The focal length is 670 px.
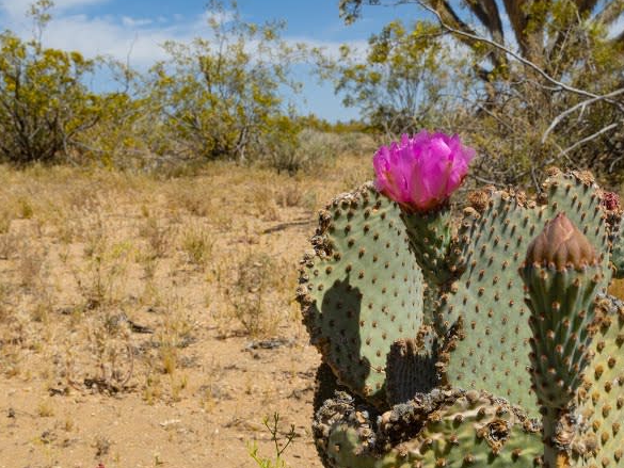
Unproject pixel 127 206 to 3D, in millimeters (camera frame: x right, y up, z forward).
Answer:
(-2662, 408, 9738)

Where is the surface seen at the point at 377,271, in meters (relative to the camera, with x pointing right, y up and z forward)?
(0.22, -0.12, 2.24)

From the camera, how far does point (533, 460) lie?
4.28ft

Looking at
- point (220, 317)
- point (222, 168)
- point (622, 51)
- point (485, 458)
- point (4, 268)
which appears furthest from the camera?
point (222, 168)

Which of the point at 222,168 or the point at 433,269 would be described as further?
the point at 222,168

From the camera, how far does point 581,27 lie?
10.4 m

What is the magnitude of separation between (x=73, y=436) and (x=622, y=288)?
340 cm

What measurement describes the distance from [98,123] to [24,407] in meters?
11.9

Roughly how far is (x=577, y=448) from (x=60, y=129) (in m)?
15.0

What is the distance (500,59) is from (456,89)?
1.41 metres

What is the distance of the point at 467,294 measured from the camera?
1.81 metres

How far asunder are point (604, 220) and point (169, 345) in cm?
320

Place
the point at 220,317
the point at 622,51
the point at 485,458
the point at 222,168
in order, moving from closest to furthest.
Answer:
1. the point at 485,458
2. the point at 220,317
3. the point at 622,51
4. the point at 222,168

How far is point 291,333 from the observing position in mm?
5038

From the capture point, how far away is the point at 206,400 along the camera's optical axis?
12.9 feet

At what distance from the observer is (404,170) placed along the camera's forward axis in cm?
165

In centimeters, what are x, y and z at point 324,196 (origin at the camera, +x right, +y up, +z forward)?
(19, 56, 1002)

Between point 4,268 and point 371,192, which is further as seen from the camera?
point 4,268

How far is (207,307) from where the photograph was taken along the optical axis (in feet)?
17.9

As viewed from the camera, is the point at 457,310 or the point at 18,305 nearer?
the point at 457,310

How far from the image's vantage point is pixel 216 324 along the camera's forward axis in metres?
5.14

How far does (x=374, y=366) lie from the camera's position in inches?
82.5

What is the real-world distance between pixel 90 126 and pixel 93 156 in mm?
769
